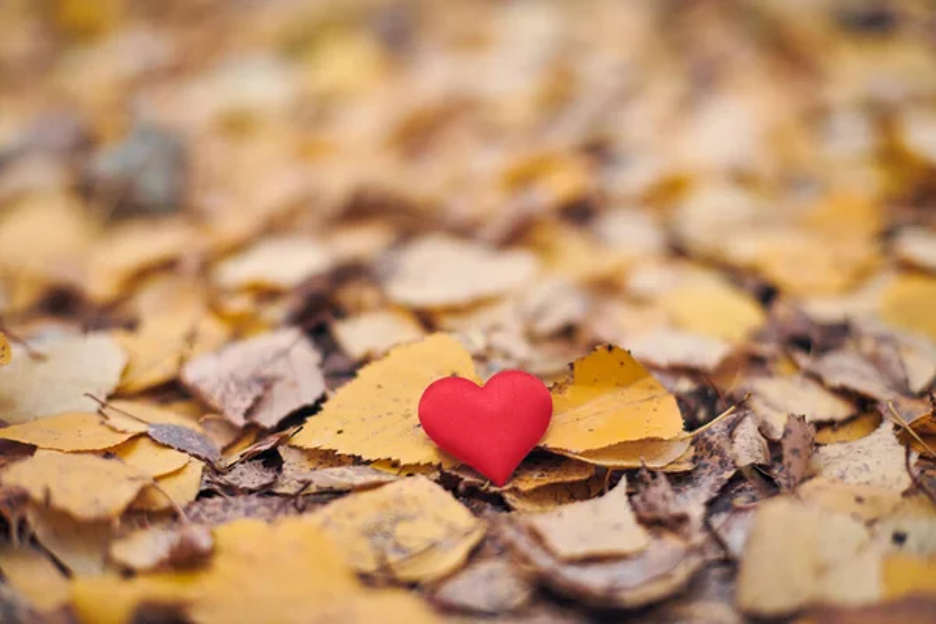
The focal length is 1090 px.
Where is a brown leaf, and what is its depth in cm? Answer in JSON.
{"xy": [610, 574], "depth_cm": 22.9}
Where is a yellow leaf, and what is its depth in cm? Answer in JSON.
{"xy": [387, 404], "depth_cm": 27.1}
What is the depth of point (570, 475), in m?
0.26
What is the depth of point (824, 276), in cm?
35.4
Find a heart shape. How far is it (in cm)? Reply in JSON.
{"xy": [487, 420], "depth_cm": 25.1}
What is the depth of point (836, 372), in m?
0.30
